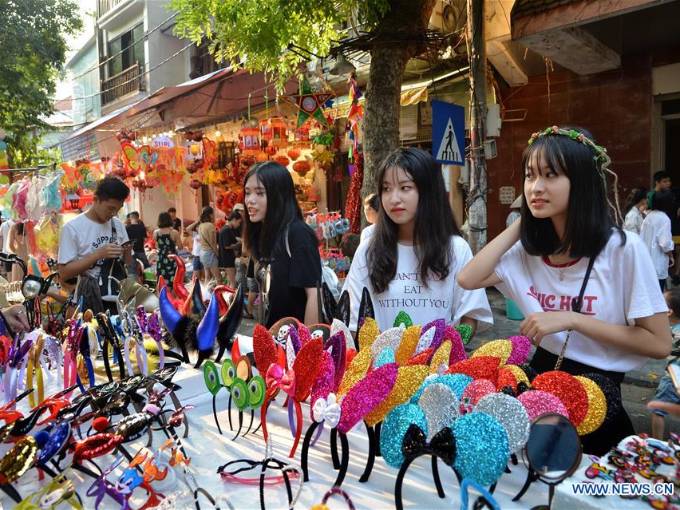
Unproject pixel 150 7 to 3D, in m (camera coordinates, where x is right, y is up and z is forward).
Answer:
(-5.85, 7.64, 15.18)

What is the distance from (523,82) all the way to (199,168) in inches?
210

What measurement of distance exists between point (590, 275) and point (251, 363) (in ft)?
2.81

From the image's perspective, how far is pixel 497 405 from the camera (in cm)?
81

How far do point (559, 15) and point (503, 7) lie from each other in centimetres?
187

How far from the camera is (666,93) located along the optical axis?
6.08 metres

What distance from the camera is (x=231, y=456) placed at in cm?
111

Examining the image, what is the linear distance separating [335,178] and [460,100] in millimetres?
2549

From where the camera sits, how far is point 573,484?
82 cm

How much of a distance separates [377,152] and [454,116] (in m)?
0.89

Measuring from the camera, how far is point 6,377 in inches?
54.9

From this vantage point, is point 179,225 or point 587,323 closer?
point 587,323

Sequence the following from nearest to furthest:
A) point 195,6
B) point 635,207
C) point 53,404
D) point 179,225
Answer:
1. point 53,404
2. point 195,6
3. point 635,207
4. point 179,225

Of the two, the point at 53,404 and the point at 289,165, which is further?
the point at 289,165

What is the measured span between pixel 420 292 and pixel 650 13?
5275mm

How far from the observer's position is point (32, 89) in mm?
11058

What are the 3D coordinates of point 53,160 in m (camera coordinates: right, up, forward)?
(-7.38, 2.42, 12.64)

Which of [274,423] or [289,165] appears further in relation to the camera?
[289,165]

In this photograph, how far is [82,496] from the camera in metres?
0.95

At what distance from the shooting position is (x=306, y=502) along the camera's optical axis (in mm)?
919

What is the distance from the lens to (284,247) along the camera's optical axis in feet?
6.06

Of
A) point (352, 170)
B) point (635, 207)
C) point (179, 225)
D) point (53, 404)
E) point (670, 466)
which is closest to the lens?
point (670, 466)

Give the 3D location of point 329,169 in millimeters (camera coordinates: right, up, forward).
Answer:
(-199, 1580, 9116)
